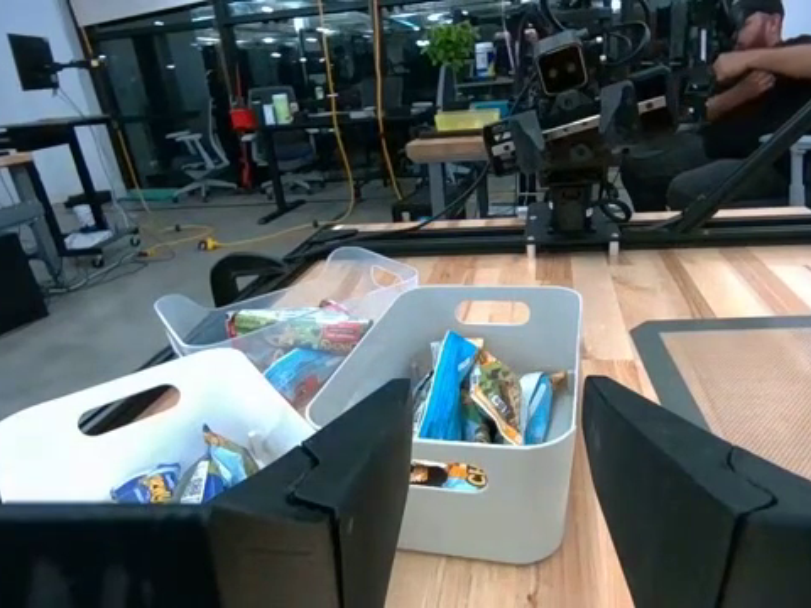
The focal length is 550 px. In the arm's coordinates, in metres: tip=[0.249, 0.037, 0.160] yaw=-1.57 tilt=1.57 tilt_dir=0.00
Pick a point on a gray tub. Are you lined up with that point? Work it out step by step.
Gray tub: pixel (489, 517)
Going straight down, the gripper lands: below the picture
Error right in the picture ≈ -0.004 m
Error up in the picture ≈ 0.113 m
Picture right, in the arm's axes = (cos(yaw), sin(yaw)) = (cos(-1.57), sin(-1.57)) = (0.001, -1.000)
Picture up, in the arm's axes = (-sin(yaw), cos(yaw)) = (1.000, 0.001)
Move = error right × picture right + error up × picture up = -0.004 × (0.001, -1.000) + 0.113 × (1.000, 0.001) = (0.113, 0.004) m
New position = tip + move = (0.249, 0.037) + (0.113, 0.004) = (0.362, 0.041) m
Distance to move = √(0.113² + 0.004²) = 0.113 m
Lined up (within 0.02 m)? 0.113 ≥ 0.02, so no
